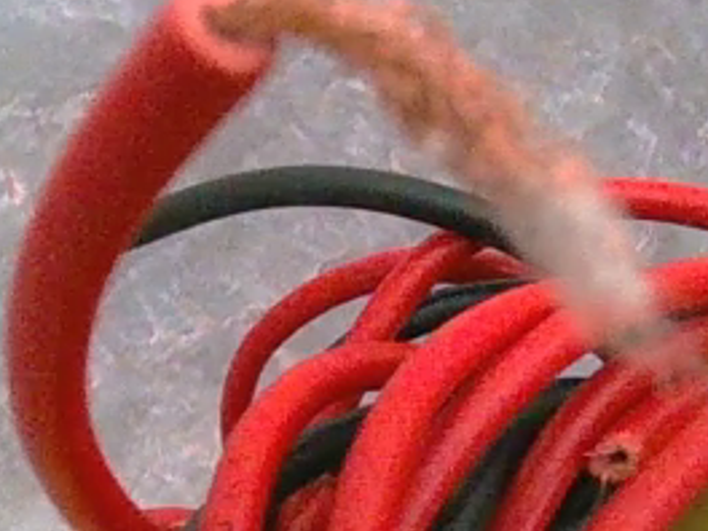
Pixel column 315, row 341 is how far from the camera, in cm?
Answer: 26.5cm.
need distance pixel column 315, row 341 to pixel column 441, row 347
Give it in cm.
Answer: 20.3cm.
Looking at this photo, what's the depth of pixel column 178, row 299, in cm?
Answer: 25.6cm.
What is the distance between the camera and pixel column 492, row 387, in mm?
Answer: 63mm.
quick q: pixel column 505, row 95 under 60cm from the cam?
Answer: Yep.
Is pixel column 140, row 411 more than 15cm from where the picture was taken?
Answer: Yep.
